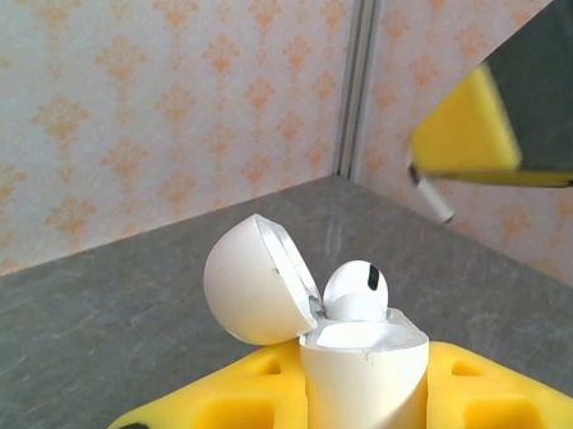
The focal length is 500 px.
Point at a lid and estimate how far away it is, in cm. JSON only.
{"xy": [262, 296], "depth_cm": 7.5}
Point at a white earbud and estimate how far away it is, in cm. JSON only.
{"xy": [356, 293], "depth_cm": 10.2}
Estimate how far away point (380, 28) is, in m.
0.866
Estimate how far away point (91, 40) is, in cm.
55.8
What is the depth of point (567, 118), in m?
0.153
